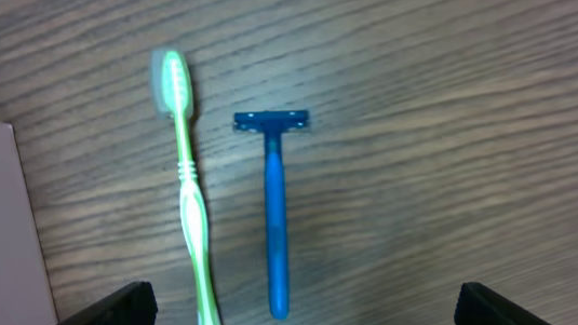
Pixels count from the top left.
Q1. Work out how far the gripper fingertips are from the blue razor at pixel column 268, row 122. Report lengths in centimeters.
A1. Around 11.3 centimeters.

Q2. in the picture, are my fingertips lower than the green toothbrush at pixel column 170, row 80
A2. Yes.

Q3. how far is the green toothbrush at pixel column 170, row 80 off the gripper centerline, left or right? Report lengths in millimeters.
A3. Left: 65 millimeters.

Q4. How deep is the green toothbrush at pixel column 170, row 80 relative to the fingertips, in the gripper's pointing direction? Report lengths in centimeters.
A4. Around 10.5 centimeters.

